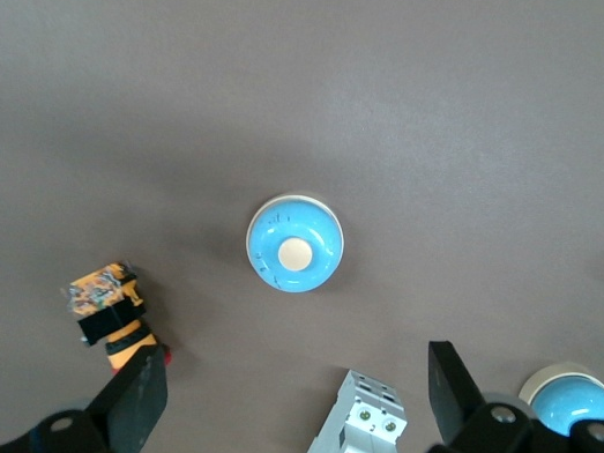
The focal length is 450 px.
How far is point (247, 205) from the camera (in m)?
0.302
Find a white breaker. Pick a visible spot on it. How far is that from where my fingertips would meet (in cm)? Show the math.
Where the fingertips would meet: at (296, 350), depth ~ 16.4 cm
White breaker: at (356, 433), depth ~ 26.8 cm
Forward = object depth - fingertip depth = 26.8 - 16.4 = 10.4 cm
Right of the fingertips ~ 2.9 cm
Down from the fingertips ~ 8.9 cm
Total distance = sqrt(forward**2 + right**2 + down**2) = sqrt(10.4**2 + 2.9**2 + 8.9**2) = 14.0 cm
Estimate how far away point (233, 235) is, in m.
0.304
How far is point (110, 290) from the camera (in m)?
0.278
